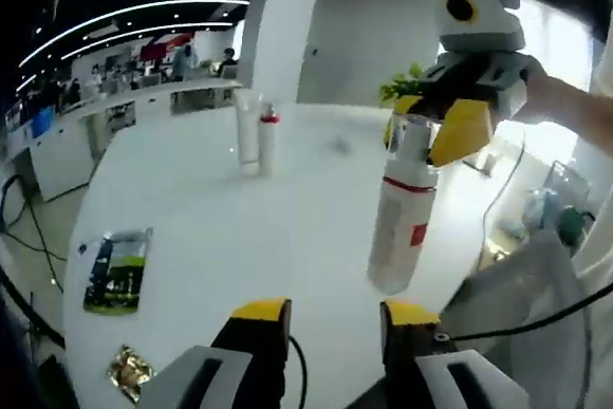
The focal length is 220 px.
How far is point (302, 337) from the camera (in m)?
0.20
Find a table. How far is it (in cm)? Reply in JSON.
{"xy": [200, 230], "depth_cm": 29.9}
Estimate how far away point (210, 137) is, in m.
0.61
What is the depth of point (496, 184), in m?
0.75
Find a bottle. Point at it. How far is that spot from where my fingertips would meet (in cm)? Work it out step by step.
Where the fingertips would meet: at (332, 285), depth ≈ 12.4 cm
Bottle: at (398, 225), depth ≈ 12.9 cm
Ahead = object depth − fingertip depth = 12.9 − 12.4 = 0.5 cm
Right of the fingertips ≈ 3.9 cm
Down from the fingertips ≈ -3.5 cm
Total distance = √(ahead² + right² + down²) = √(0.5² + 3.9² + (-3.5)²) = 5.3 cm
